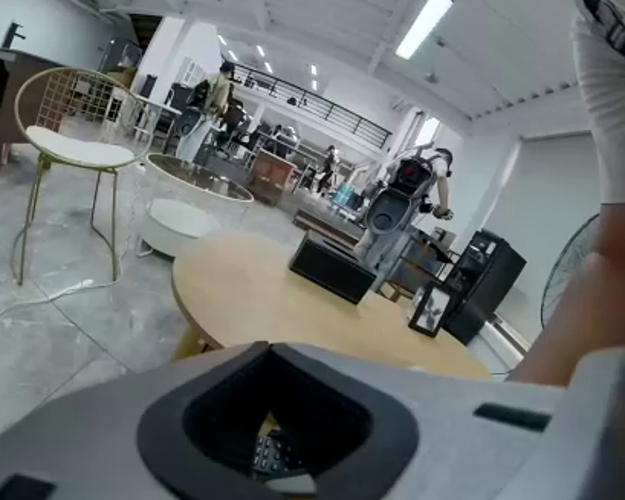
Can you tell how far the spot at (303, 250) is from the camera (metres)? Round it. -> 0.6
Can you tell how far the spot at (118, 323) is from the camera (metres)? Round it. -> 0.6
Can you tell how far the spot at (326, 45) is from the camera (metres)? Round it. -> 2.9
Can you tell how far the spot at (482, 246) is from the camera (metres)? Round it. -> 1.9
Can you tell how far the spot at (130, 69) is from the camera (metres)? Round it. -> 2.9
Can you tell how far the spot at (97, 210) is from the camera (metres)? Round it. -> 1.0
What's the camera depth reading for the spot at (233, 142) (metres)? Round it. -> 4.0
